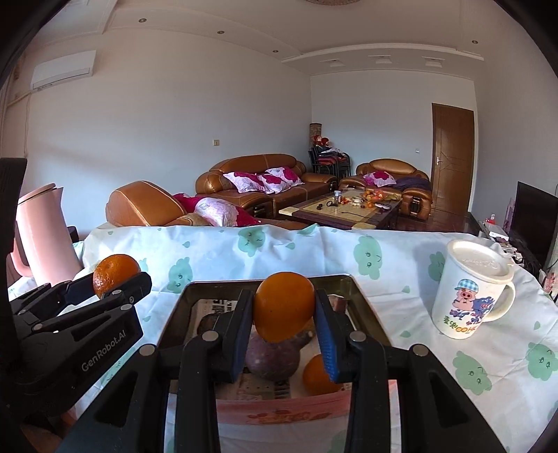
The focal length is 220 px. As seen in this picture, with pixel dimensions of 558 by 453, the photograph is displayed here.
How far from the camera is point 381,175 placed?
3.188 m

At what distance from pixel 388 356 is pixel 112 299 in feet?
0.462

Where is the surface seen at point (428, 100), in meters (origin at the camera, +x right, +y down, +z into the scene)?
(2.781, -2.644, 2.694)

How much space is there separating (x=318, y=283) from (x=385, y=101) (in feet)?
14.818

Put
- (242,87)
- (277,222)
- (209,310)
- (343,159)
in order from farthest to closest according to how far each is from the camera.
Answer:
(343,159) → (242,87) → (277,222) → (209,310)

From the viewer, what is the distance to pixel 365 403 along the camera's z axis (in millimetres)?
43

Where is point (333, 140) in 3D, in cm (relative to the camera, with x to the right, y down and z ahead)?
(110.4, -211.9, 414.5)

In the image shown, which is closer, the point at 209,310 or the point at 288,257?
the point at 209,310

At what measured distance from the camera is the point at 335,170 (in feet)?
12.511

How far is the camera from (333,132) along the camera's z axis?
4.074 metres

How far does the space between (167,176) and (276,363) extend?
103.77 inches

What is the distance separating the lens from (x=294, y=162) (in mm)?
3630

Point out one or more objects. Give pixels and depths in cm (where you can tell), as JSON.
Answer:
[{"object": "purple fruit", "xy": [274, 359], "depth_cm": 14.8}, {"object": "metal box", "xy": [232, 287], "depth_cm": 24.5}, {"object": "pig cartoon", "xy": [471, 289]}]

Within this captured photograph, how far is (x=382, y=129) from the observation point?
11.394 feet

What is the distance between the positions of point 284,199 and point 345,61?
3177 mm

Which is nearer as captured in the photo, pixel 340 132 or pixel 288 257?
pixel 288 257

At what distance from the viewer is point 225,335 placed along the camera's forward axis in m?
0.077

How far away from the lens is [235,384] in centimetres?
16.0
